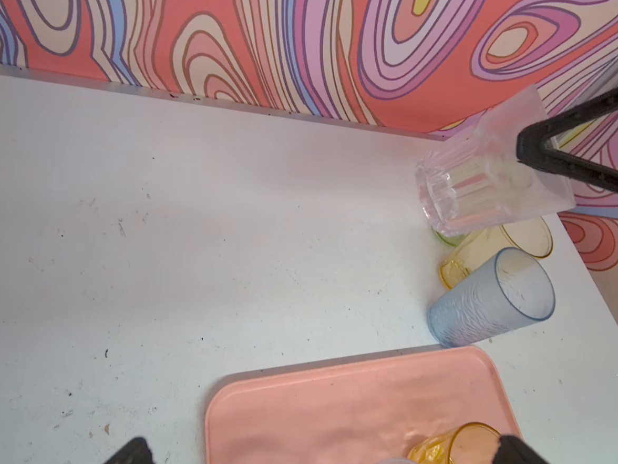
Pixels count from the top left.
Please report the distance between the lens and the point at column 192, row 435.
The camera sees the point at column 192, row 435 at a depth of 0.327m.
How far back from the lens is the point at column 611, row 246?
The camera sees the point at column 611, row 246 at a depth of 0.677m.
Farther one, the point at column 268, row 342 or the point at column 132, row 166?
Of the point at column 268, row 342 and the point at column 132, row 166, the more distant from the viewpoint is the point at column 132, row 166.
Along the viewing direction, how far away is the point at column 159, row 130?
From where the picture was taken, the point at column 159, row 130 is about 0.505m away.
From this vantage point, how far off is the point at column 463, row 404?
Along the camera's viewing axis, the point at column 463, row 404 is 0.426m out.
